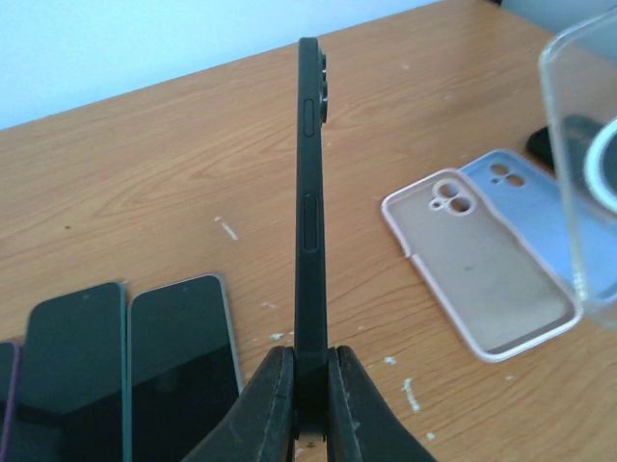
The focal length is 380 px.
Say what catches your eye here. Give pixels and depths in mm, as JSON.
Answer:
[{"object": "pink case", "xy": [477, 279], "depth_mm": 273}, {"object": "blue case", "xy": [540, 217], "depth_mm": 308}]

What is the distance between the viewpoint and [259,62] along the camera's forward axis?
49.7 centimetres

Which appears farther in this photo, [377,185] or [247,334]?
[377,185]

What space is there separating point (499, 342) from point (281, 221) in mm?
189

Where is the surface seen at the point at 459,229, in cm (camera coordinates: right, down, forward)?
(12.2, -0.2, 29.9)

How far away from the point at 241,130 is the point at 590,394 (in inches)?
14.54

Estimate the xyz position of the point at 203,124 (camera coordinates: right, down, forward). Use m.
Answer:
(-0.113, -0.120, 0.420)

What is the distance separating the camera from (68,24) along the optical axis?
1.324ft

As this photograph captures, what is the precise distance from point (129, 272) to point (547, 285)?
316 millimetres

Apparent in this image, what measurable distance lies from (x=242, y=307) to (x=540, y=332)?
0.20m

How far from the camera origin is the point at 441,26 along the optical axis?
0.52 meters

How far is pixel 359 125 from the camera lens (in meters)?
0.40

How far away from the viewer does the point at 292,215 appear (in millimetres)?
332

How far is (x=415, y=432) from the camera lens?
0.730 ft

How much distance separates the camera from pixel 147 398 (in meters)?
0.24

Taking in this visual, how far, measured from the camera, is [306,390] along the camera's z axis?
0.265 ft

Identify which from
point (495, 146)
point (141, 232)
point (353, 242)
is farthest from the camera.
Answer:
point (495, 146)

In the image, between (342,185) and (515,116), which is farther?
(515,116)
